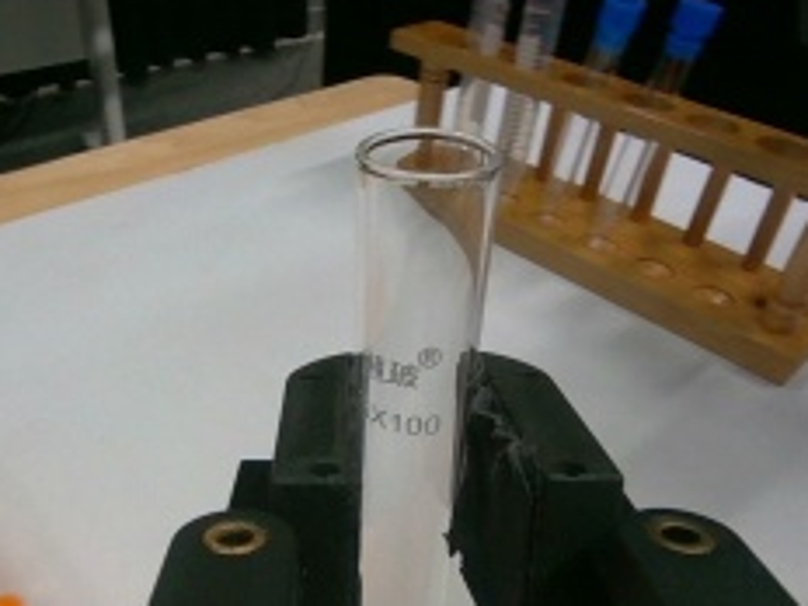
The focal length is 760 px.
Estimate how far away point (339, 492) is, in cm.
6.9
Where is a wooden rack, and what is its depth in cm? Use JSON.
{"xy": [750, 308], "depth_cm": 33.7}
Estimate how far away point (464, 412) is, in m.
0.08
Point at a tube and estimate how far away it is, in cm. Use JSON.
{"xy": [409, 381], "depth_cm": 7.9}
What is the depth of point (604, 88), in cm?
33.5
